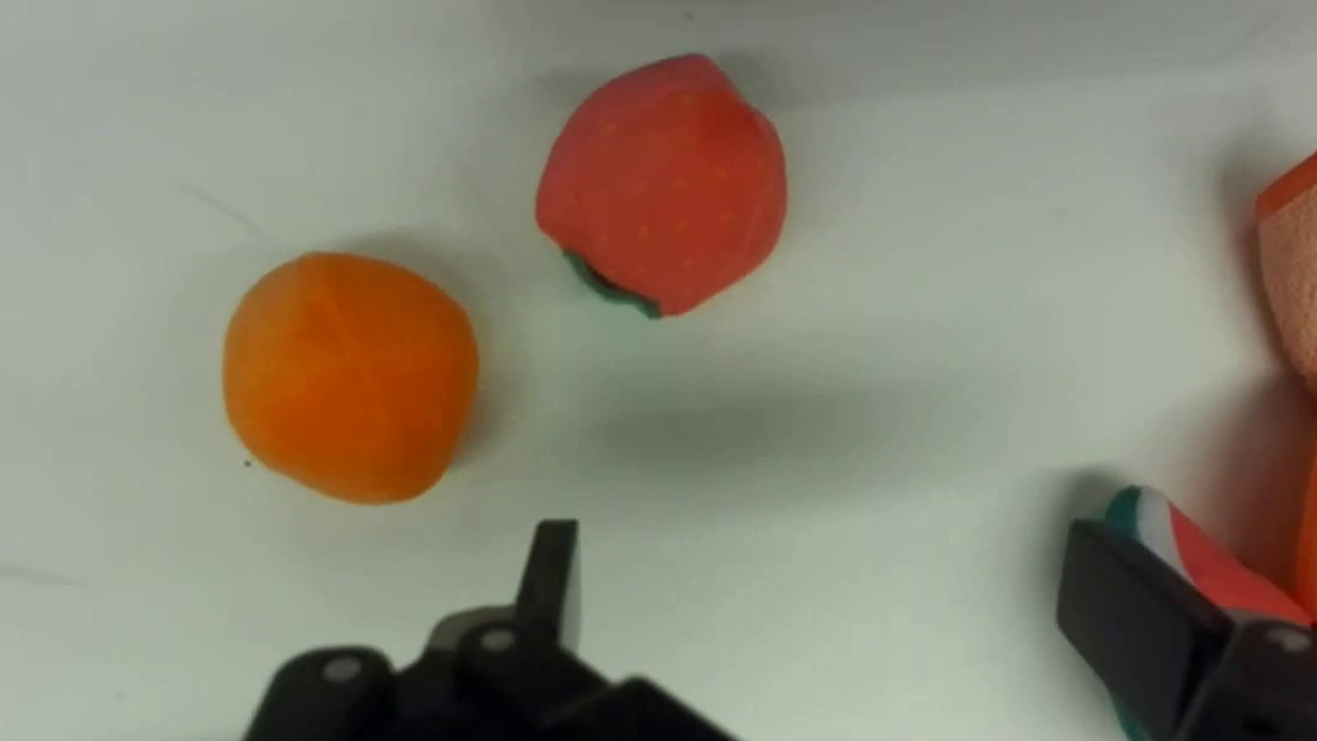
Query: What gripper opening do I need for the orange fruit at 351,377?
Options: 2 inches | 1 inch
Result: 2 inches
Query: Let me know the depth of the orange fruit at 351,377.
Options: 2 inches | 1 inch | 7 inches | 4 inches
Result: 7 inches
